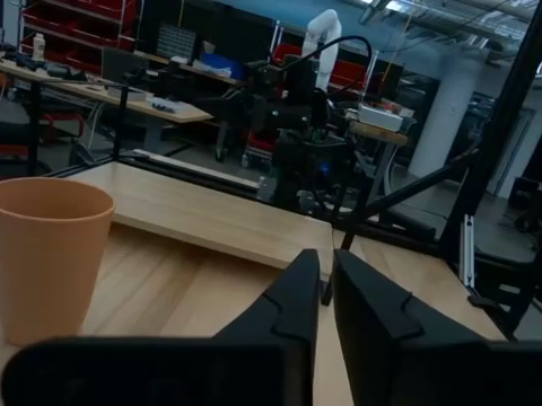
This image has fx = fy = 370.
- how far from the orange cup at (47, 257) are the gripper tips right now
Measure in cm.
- about 24.2 centimeters
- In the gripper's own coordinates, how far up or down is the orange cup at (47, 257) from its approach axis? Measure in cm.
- down by 6.8 centimeters
